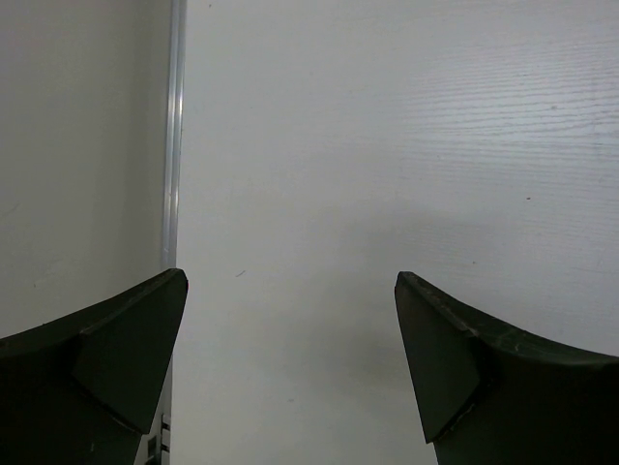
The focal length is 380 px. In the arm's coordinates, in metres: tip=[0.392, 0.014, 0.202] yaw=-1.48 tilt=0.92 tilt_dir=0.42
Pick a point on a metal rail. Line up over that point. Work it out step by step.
Metal rail: at (174, 136)
Spot straight below the gripper: (384, 248)
Offset right in the image ~ -0.232 m
Offset up in the image ~ 0.118 m
Image right, in the arm's axes = (cos(yaw), sin(yaw)) = (cos(-1.48), sin(-1.48)) = (0.091, -0.996)
Image up, in the arm's axes = (-sin(yaw), cos(yaw)) = (0.996, 0.091)
Move = offset right * image right + offset up * image up = -0.232 * (0.091, -0.996) + 0.118 * (0.996, 0.091) = (0.096, 0.242) m
Target = tip + move = (0.392, 0.014) + (0.096, 0.242) = (0.488, 0.256) m
Distance to move = sqrt(0.096**2 + 0.242**2) = 0.260 m
Lined up before the move (within 0.02 m)? 0.260 >= 0.02, so no
